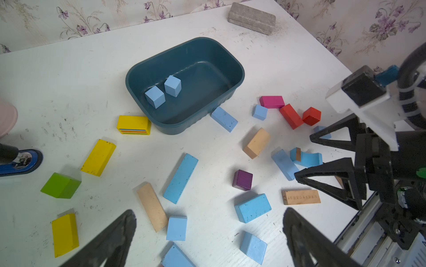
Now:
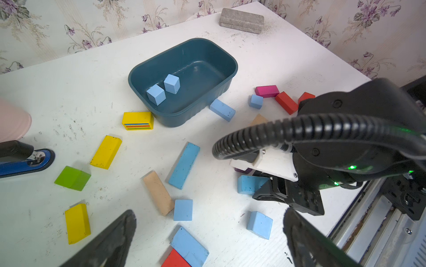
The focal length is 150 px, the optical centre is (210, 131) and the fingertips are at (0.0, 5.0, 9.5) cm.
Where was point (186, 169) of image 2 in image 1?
[182, 183]
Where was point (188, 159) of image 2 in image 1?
[185, 172]
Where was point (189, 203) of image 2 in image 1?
[183, 220]
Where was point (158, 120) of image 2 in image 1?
[156, 126]
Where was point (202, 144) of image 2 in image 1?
[200, 155]
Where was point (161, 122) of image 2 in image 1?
[159, 129]
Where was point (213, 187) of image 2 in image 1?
[209, 203]
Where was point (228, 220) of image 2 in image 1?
[221, 239]
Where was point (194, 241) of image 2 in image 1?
[185, 260]
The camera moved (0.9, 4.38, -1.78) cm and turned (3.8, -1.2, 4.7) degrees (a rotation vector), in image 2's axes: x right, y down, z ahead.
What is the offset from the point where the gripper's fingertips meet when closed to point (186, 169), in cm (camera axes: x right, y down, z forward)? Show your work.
Match in image 1: (182, 183)
Lens distortion: small
With the camera's turn undone = (182, 183) rotated by (-3.8, 1.2, -4.7) degrees = (189, 196)
Disparity in y = 196 - 169 = 27 px
Pixels from centre = 196 - 131 = 65 px
Depth = (focal length · move down - pixels from centre · move ahead) / disparity = (150 · 4.38 - 65 · (-1.78)) / 27 = (657 - (-115.7)) / 27 = 772.7 / 27 = 28.6 cm
Right of the camera ≈ -4.6 cm
Down from the camera ≈ 6.8 cm
Offset = (right, down, depth) - fingertips = (-4.6, 6.8, 28.6) - (0.0, 5.0, 9.5) = (-4.6, 1.8, 19.1) cm
Is that point where the fingertips would close? no
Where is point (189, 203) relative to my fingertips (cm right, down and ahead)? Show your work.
Match in image 1: (183, 220)
Lens distortion: small
With the camera's turn undone = (183, 220) rotated by (-3.8, 1.2, -4.7) degrees = (193, 236)
Disparity in y = 236 - 203 = 33 px
Pixels from centre = 236 - 131 = 105 px
Depth = (focal length · move down - pixels from centre · move ahead) / disparity = (150 · 4.38 - 105 · (-1.78)) / 33 = (657 - (-186.9)) / 33 = 843.9 / 33 = 25.6 cm
Right of the camera ≈ -3.6 cm
Down from the camera ≈ 11.5 cm
Offset = (right, down, depth) - fingertips = (-3.6, 11.5, 25.6) - (0.0, 5.0, 9.5) = (-3.6, 6.5, 16.1) cm
Is that point where the fingertips would close? no
